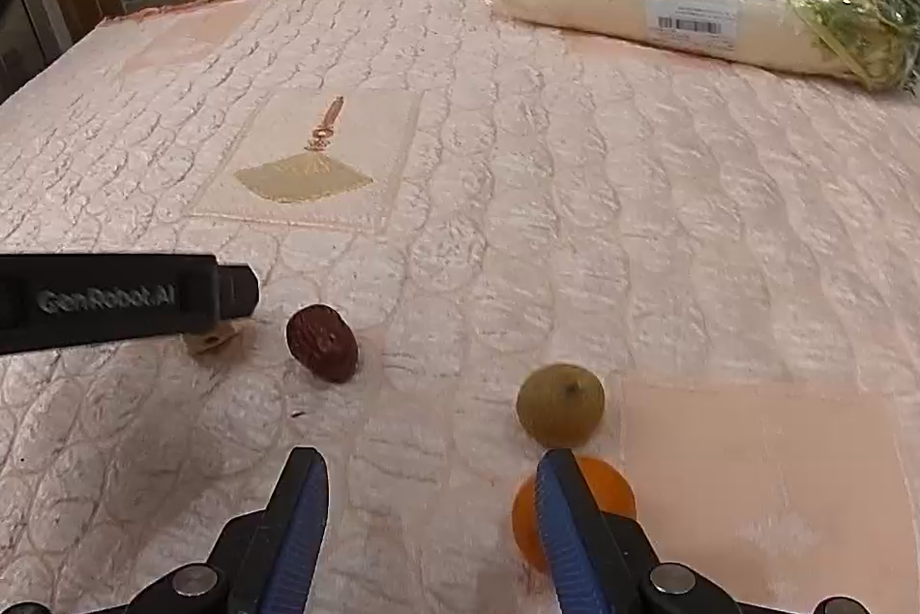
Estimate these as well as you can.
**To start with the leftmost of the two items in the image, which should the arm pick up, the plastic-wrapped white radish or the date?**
The date.

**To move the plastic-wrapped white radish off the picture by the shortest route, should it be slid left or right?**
Right.

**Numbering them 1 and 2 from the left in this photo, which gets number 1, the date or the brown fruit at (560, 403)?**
The date.

